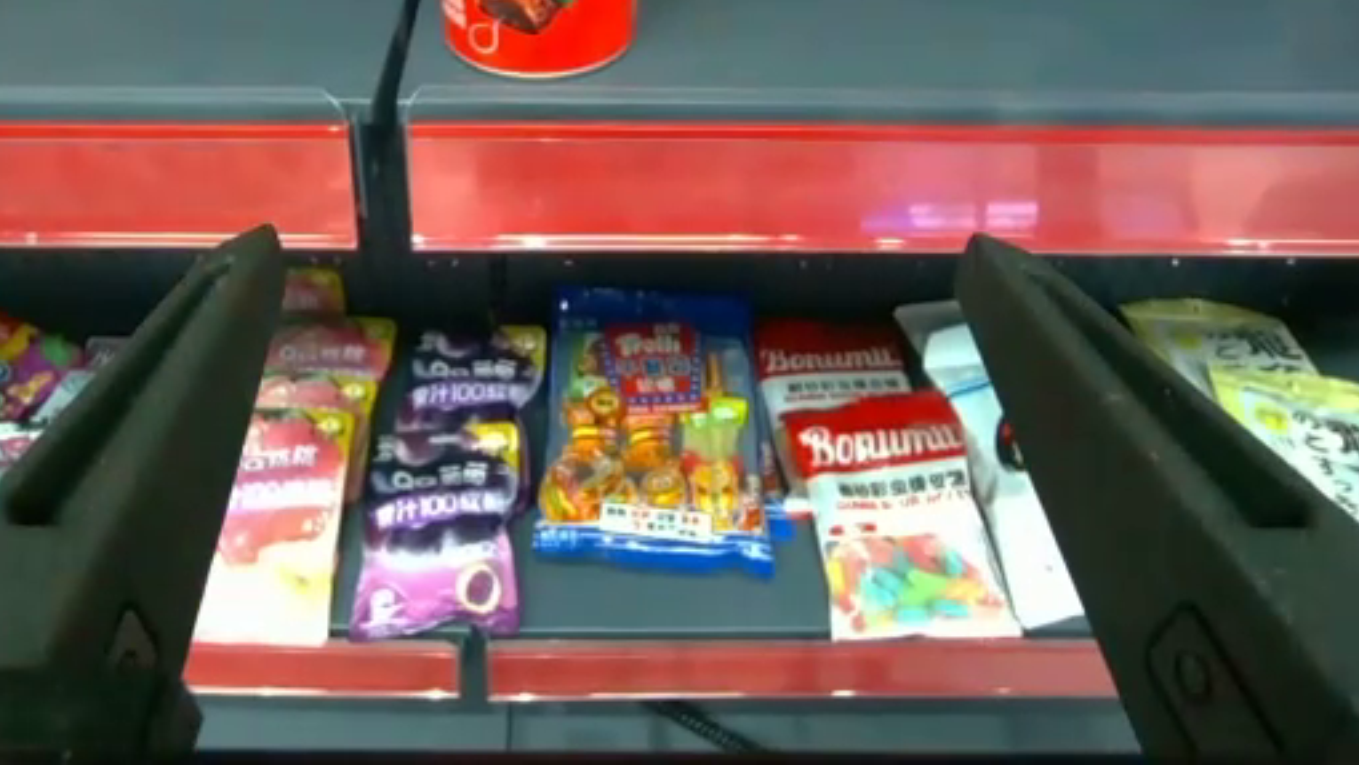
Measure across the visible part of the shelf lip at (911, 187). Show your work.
Actual size ≈ 3.9 cm
Endpoints: (911, 126), (911, 252)
Size in the image = 252 - 126 = 126 px
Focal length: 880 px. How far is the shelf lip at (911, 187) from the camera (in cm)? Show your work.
Distance from the camera = focal length × actual size / size in the image = 880 × 3.9 / 126 = 27.2 cm
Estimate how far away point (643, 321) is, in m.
0.702
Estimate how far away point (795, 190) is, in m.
0.273
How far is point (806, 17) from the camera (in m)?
0.310
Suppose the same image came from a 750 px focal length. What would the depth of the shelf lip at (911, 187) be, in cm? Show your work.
Distance from the camera = focal length × actual size / size in the image = 750 × 3.9 / 126 = 23.2 cm
